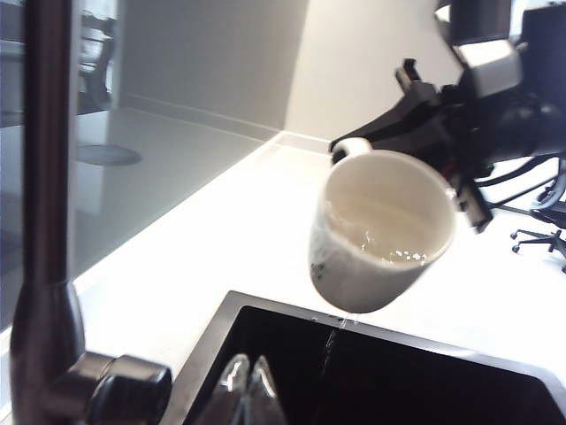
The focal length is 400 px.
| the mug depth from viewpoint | 271 millimeters |
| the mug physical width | 83 millimeters |
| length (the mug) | 117 millimeters |
